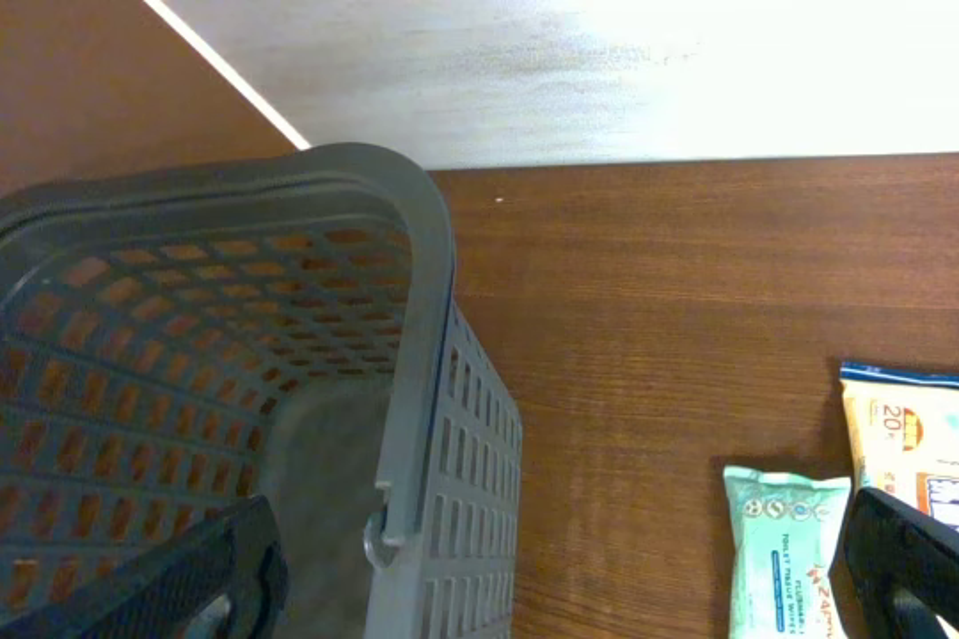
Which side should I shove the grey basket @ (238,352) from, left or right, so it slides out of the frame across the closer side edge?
right
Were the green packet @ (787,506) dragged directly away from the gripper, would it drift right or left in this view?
right
